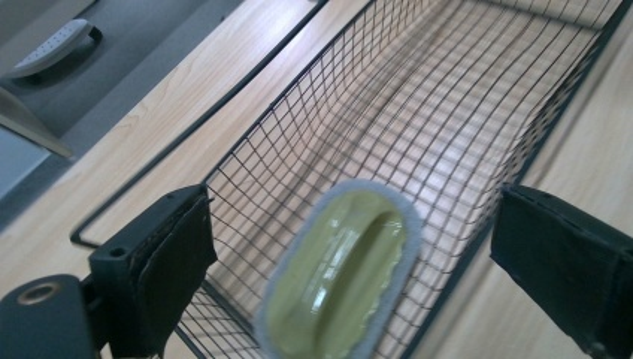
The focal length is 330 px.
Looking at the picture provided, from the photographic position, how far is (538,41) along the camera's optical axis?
280 mm

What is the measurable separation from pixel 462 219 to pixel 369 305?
9.3 centimetres

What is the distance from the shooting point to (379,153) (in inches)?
10.50

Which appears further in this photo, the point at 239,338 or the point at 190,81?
the point at 190,81

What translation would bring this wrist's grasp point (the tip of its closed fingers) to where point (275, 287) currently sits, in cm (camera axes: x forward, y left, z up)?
(8.7, 3.5, -6.0)

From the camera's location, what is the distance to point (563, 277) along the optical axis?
0.070m

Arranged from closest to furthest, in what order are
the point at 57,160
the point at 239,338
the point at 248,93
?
the point at 239,338 → the point at 248,93 → the point at 57,160

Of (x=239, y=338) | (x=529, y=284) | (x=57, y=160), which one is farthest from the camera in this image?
(x=57, y=160)

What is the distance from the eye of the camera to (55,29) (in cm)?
102.7

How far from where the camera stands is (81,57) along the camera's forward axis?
150.9cm

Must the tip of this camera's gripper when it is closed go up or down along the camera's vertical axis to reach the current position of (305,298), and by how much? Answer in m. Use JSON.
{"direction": "down", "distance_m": 0.060}

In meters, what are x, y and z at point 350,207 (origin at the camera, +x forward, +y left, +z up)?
(0.207, -0.021, -0.017)

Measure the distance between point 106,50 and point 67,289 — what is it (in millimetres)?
1813

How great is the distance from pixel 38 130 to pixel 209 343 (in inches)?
55.31

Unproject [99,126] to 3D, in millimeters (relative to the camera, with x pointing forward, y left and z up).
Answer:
(1271, 860, 211)

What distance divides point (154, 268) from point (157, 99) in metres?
0.346

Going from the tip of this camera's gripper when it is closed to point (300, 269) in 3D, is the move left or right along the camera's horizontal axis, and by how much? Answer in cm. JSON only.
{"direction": "left", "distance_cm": 1.9}

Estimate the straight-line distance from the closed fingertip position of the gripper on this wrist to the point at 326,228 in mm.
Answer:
89

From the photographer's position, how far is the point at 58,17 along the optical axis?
40.09 inches

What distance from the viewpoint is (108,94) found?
1.342 m

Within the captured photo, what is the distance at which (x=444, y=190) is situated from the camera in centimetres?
24.1

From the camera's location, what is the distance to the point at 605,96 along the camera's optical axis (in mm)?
246

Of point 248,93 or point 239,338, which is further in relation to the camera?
point 248,93

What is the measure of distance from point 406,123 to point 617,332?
22.6cm

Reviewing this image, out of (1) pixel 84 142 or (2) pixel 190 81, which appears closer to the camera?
(2) pixel 190 81

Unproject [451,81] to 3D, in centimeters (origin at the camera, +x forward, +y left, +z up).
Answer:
(28.1, -11.7, 8.5)

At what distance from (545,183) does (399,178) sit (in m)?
0.101
